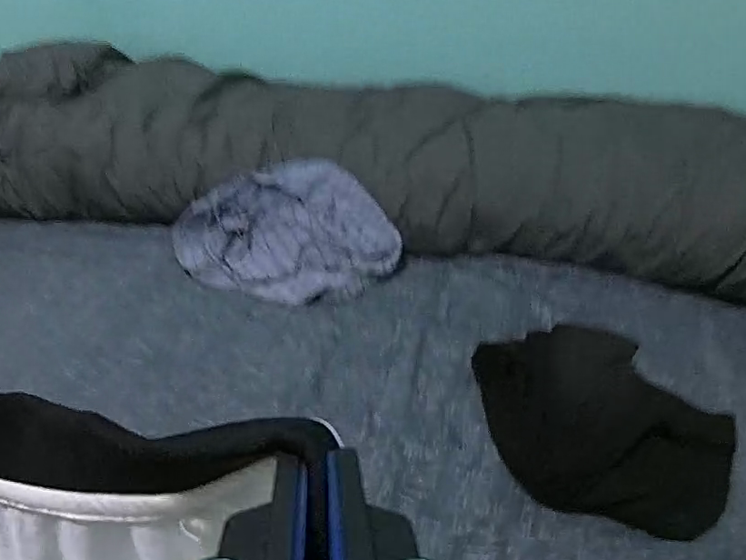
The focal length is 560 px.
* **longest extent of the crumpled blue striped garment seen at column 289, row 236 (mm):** 294
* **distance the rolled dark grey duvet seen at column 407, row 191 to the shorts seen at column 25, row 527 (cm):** 68.9
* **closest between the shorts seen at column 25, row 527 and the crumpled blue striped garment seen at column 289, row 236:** shorts
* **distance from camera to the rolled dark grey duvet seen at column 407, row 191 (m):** 0.746
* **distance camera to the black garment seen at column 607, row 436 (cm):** 45.1
